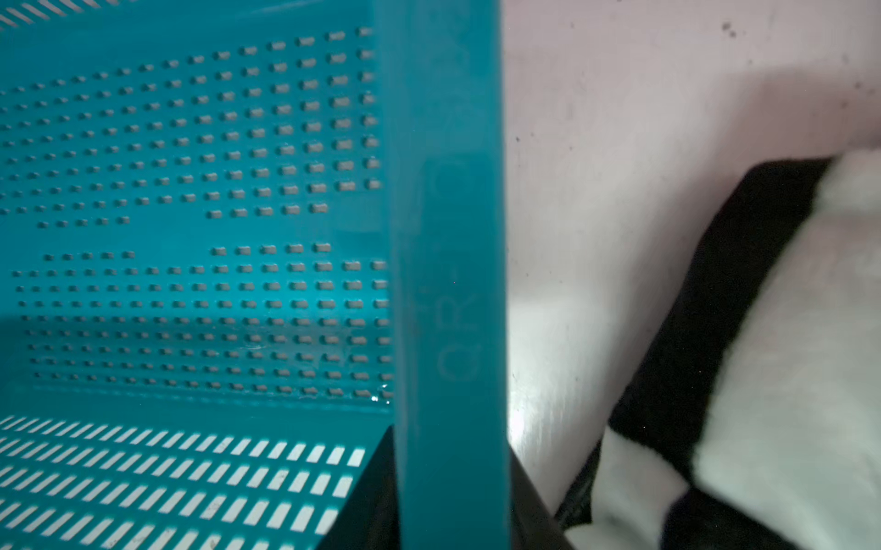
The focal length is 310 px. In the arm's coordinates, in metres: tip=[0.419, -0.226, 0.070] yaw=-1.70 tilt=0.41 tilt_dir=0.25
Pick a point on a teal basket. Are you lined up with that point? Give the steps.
Teal basket: at (252, 220)
Where the gripper would land: (455, 382)
Gap right in the picture ≈ -0.092 m
Gap up in the picture ≈ 0.069 m
Picture right, in the arm's axes = (cos(yaw), sin(yaw)) = (cos(-1.70), sin(-1.70)) = (-0.129, -0.992)
Picture up, in the arm's axes = (-sin(yaw), cos(yaw)) = (0.992, -0.129)
Move = gap right * picture right + gap up * picture up = -0.092 * (-0.129, -0.992) + 0.069 * (0.992, -0.129) = (0.080, 0.082) m
Goal = tip + move = (0.419, -0.226) + (0.080, 0.082) = (0.499, -0.144) m
Length of the move = sqrt(0.080^2 + 0.082^2) = 0.115 m
Lined up (within 0.02 m)? 0.115 >= 0.02, so no
